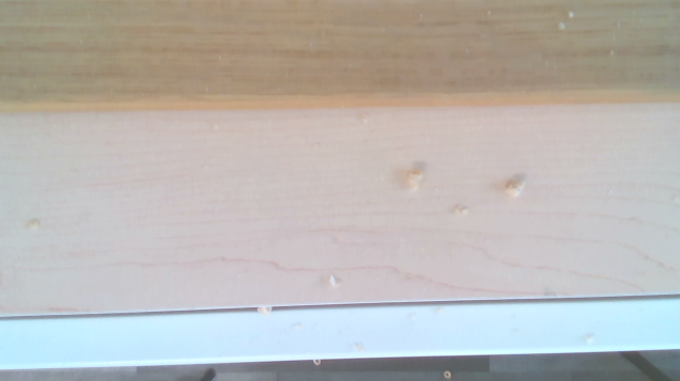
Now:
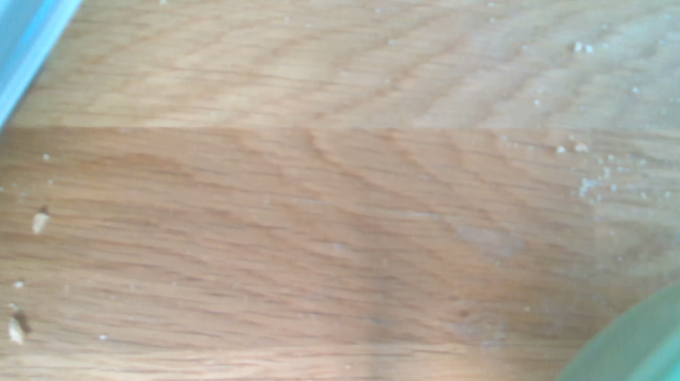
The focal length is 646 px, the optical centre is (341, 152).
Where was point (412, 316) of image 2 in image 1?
out of view
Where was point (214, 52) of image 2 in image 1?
out of view
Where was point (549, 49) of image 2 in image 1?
out of view
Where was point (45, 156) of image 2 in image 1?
out of view
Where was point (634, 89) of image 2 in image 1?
out of view
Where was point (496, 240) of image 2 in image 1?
out of view
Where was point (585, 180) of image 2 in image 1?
out of view
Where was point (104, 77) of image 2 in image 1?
out of view
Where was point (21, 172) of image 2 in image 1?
out of view
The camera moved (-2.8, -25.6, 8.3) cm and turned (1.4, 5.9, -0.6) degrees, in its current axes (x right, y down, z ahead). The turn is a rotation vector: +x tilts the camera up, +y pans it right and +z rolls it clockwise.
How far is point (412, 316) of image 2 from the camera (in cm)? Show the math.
Match in image 1: out of view, so can't triangulate
Depth by eye ≈ 15.2 cm
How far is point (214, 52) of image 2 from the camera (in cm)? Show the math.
Match in image 1: out of view, so can't triangulate
Depth by eye ≈ 15.2 cm
